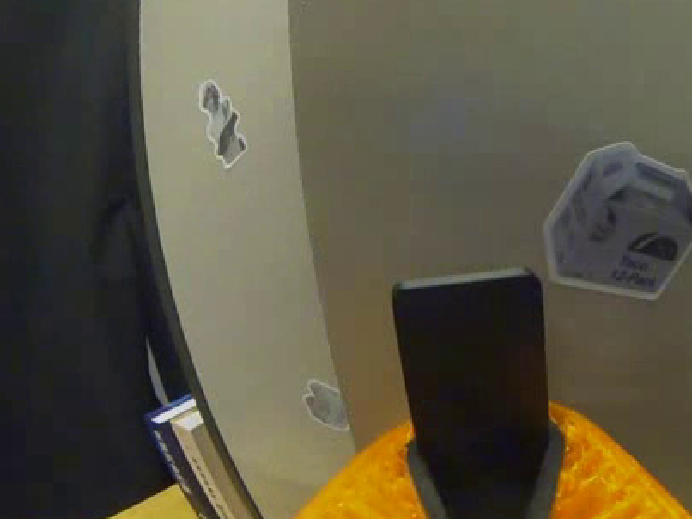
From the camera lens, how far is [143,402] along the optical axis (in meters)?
1.271

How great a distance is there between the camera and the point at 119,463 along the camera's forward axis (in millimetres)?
1192

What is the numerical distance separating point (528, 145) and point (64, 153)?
1.243 meters

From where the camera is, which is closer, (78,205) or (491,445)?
(491,445)

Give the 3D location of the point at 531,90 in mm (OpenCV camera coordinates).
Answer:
(47, -50, 130)

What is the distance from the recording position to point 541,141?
13.4 cm

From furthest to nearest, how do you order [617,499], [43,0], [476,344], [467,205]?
[43,0], [467,205], [476,344], [617,499]

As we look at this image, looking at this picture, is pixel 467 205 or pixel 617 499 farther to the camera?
pixel 467 205

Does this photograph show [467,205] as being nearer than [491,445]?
No

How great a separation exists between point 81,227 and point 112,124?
28.8cm

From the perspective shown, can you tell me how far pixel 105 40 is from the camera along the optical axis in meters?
1.191

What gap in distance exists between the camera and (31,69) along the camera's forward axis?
1.039 metres

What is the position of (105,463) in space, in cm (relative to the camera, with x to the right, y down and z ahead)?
(-60.9, 56.1, 116.2)

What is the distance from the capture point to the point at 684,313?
13.7 centimetres

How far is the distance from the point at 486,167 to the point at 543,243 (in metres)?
0.028

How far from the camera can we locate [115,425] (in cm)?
120.4

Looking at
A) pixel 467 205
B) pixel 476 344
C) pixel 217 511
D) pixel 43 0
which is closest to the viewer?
pixel 476 344

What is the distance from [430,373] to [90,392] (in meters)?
1.266

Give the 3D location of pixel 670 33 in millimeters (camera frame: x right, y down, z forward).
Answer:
(82, -65, 112)

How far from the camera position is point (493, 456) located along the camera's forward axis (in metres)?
0.124

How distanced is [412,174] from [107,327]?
1.243 m

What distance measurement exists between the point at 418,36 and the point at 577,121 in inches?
1.99

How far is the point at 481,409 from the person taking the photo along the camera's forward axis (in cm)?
12.4
